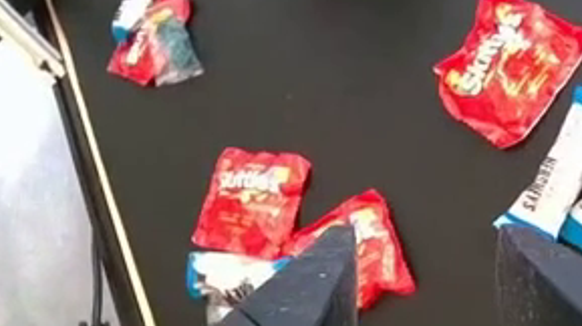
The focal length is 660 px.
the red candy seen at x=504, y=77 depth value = 382 millimeters.
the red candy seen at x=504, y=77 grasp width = 64 millimeters.
